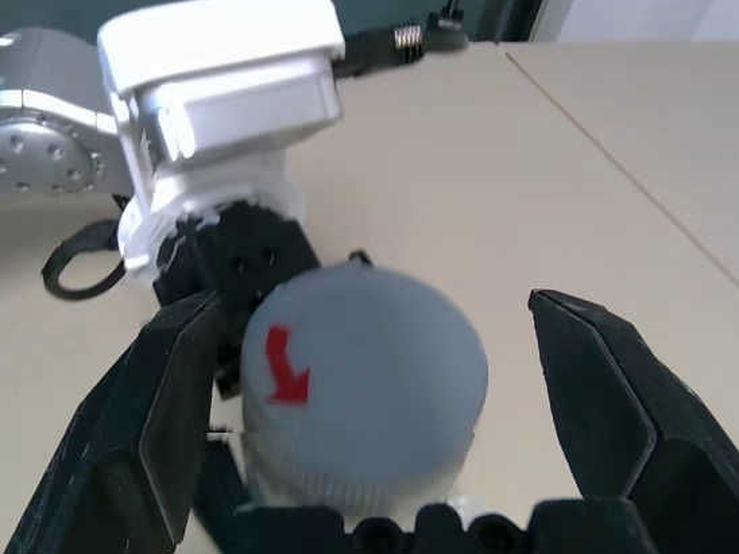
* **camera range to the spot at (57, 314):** 0.350 meters.
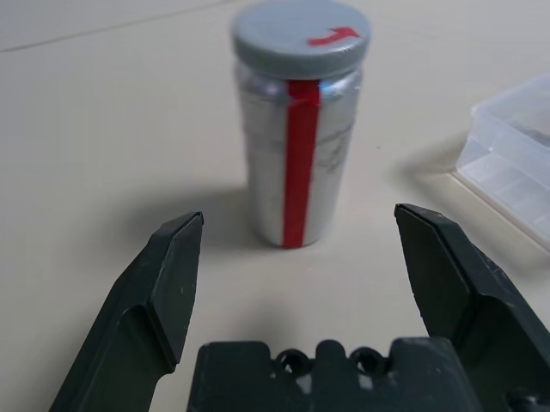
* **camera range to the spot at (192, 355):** 0.161 meters.
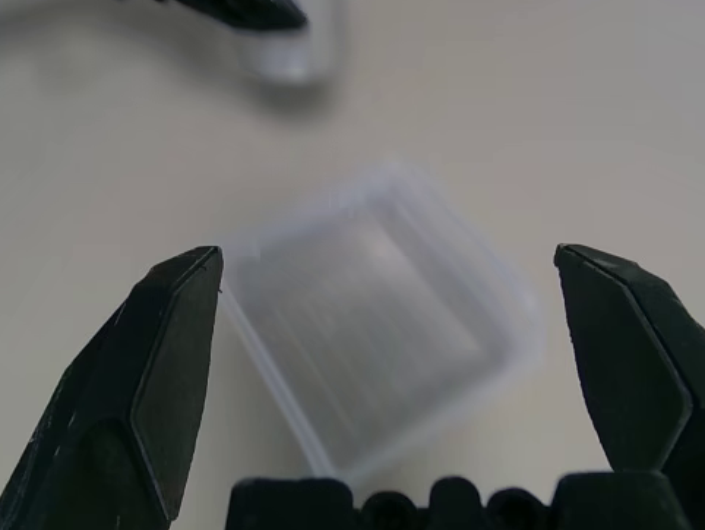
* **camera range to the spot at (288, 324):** 0.268 meters.
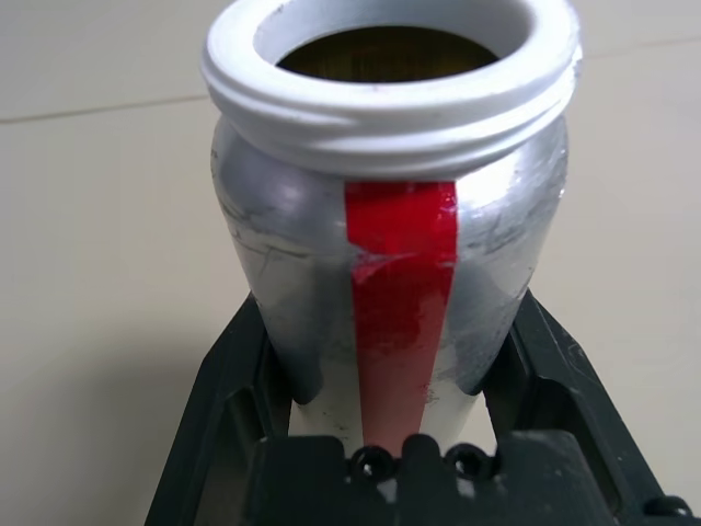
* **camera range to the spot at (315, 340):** 0.070 meters.
